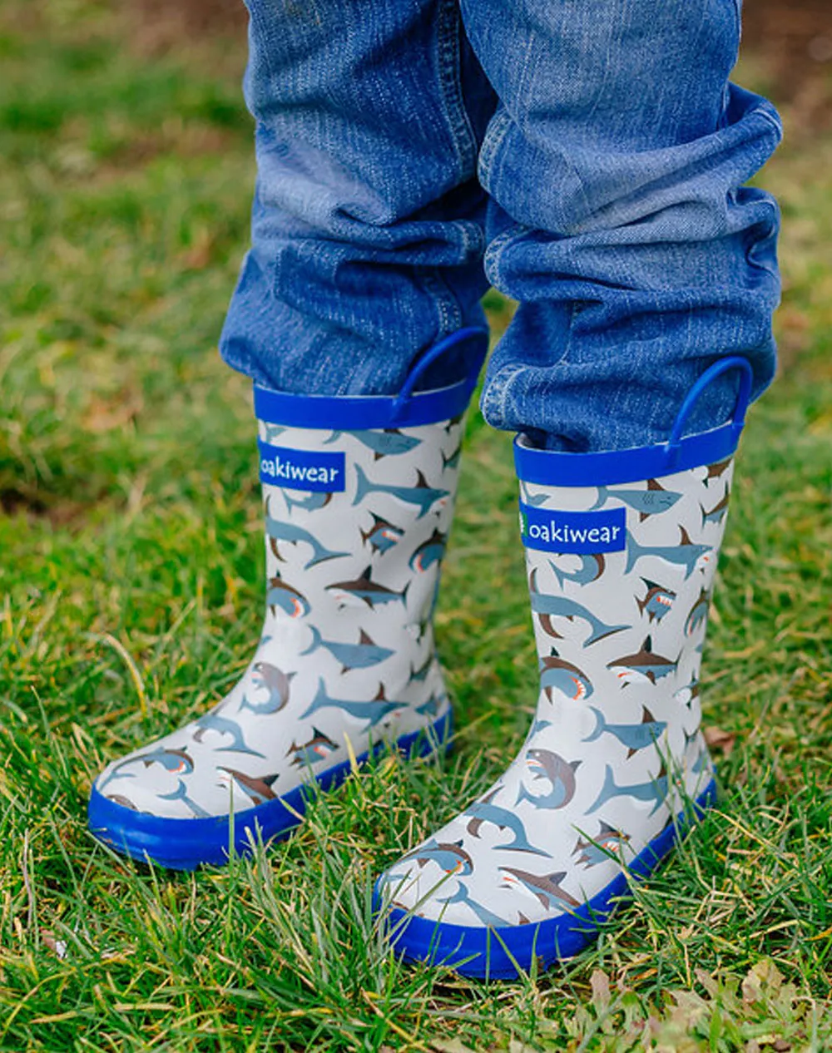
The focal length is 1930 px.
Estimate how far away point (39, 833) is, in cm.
75.7
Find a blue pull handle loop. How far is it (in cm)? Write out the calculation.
Location: (698, 391)
Opposite edges: (666, 458), (749, 363)
Apparent span = sqrt((749 - 666)**2 + (458 - 363)**2) = 126 px
True span ~ 4.6 cm
Depth = focal length * true span / apparent span = 1930 * 4.6 / 126 = 70.5 cm
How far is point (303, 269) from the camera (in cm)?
75.6
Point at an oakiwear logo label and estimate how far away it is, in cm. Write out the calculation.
Location: (573, 530)
Opposite edges: (520, 527), (626, 533)
Apparent span = sqrt((626 - 520)**2 + (533 - 527)**2) = 106 px
True span ~ 3.9 cm
Depth = focal length * true span / apparent span = 1930 * 3.9 / 106 = 71.0 cm
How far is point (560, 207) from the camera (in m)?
0.669
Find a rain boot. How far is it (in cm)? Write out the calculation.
Location: (586, 708)
Opposite edges: (494, 973), (717, 363)
Apparent span = sqrt((717 - 494)**2 + (973 - 363)**2) = 649 px
True span ~ 24.4 cm
Depth = focal length * true span / apparent span = 1930 * 24.4 / 649 = 72.6 cm
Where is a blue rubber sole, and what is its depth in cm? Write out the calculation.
Location: (242, 823)
Opposite edges: (110, 846), (448, 748)
Apparent span = sqrt((448 - 110)**2 + (846 - 748)**2) = 352 px
True span ~ 13.8 cm
Depth = focal length * true span / apparent span = 1930 * 13.8 / 352 = 75.7 cm
